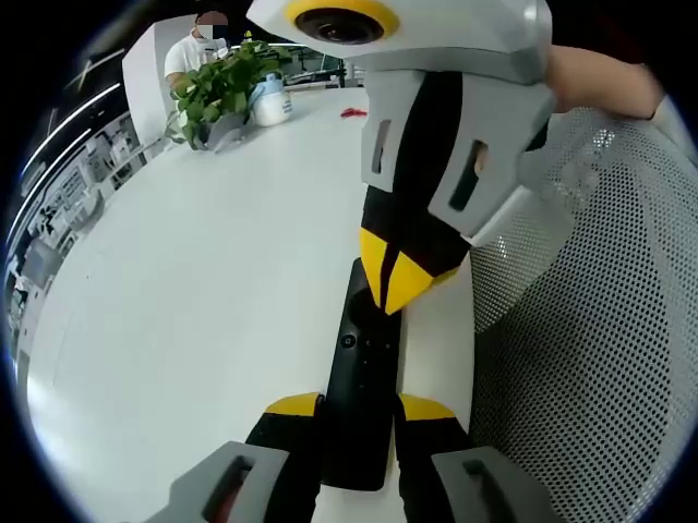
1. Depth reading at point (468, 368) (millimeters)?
143
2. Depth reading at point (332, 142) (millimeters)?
374
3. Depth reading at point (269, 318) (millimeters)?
172
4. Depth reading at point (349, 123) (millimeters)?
445
